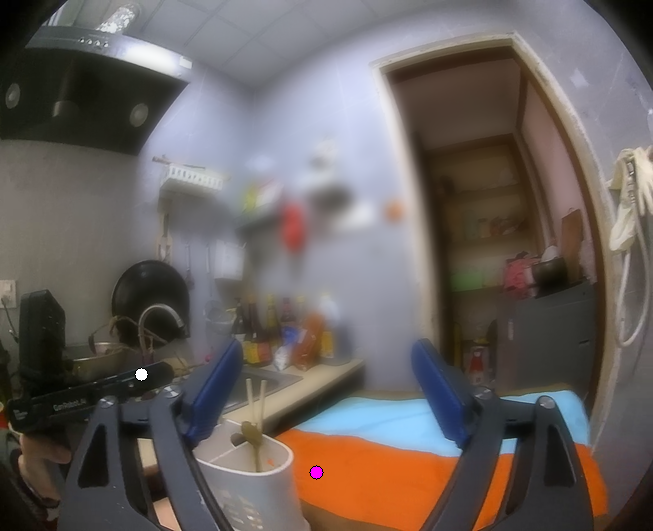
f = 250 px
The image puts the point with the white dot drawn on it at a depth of 131 mm.
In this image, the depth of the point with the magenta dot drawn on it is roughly 268 mm.
